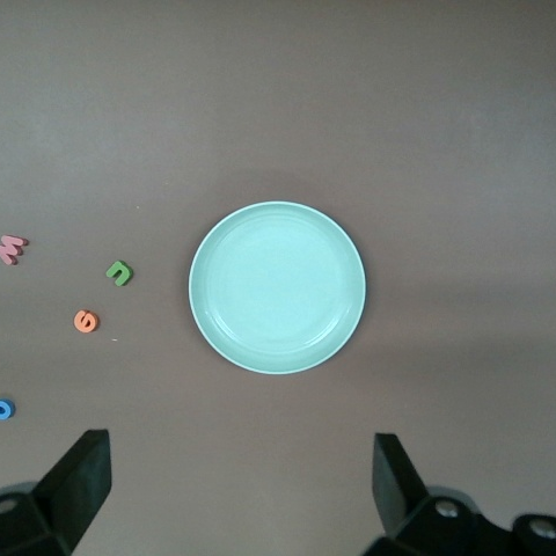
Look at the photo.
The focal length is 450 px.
Prompt: What is the fingertip distance to the round mint-green plate at (276, 272) (centimeters)?
Response: Approximately 36.4 centimetres

